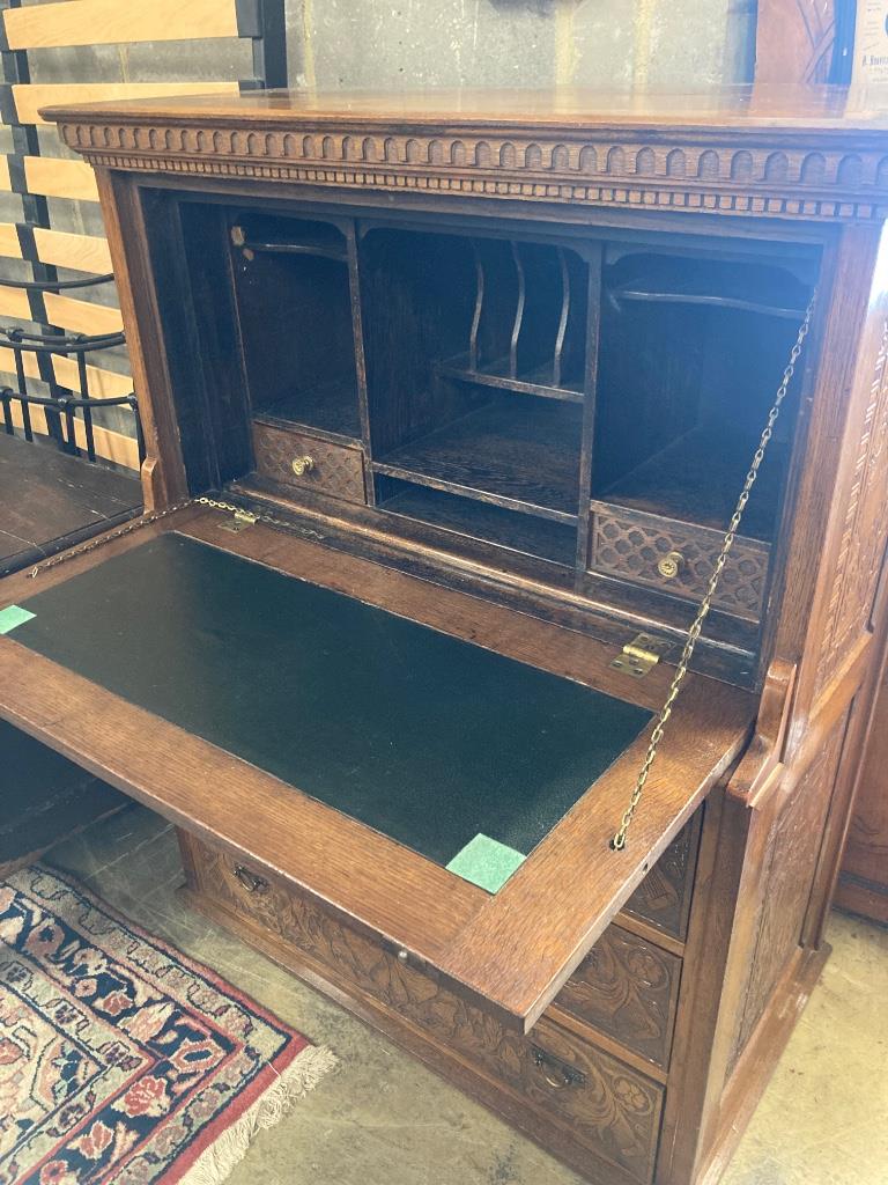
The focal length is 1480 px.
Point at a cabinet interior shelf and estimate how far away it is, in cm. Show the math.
Pixel: (501, 458)
Opposite edges: (378, 458), (579, 458)
Span in pixels = 579 - 378 = 201 px
Real span ≈ 26.2 cm
Distance from the camera = focal length × real span / span in pixels = 1480 × 26.2 / 201 = 192.9 cm
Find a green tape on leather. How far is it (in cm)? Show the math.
Pixel: (486, 862)
Opposite edges: (448, 865), (524, 861)
Span in pixels = √((524 - 448)² + (865 - 861)²) = 76 px
Real span ≈ 7.3 cm
Distance from the camera = focal length × real span / span in pixels = 1480 × 7.3 / 76 = 142.2 cm
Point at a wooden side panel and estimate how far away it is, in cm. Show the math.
Pixel: (785, 887)
Opposite edges: (732, 1072), (845, 716)
Span in pixels = √((845 - 732)² + (1072 - 716)²) = 374 px
Real span ≈ 49.2 cm
Distance from the camera = focal length × real span / span in pixels = 1480 × 49.2 / 374 = 194.7 cm
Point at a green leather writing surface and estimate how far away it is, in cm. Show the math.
Pixel: (338, 696)
Opposite edges: (35, 596), (593, 781)
Span in pixels = √((593 - 35)² + (781 - 596)²) = 588 px
Real span ≈ 65.4 cm
Distance from the camera = focal length × real span / span in pixels = 1480 × 65.4 / 588 = 164.6 cm
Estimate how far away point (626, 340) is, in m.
1.669
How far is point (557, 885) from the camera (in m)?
1.396
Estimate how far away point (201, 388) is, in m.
2.025
